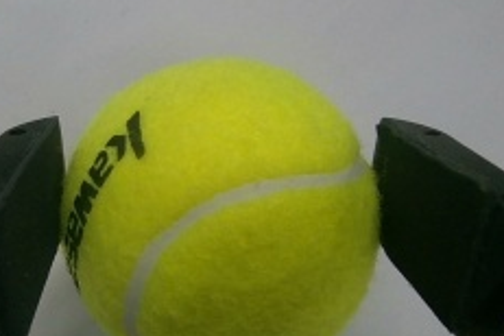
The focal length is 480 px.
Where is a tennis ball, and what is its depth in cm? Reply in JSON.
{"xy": [221, 195], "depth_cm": 6.6}
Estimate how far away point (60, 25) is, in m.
0.163
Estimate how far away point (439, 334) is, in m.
0.150
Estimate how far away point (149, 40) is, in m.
0.165
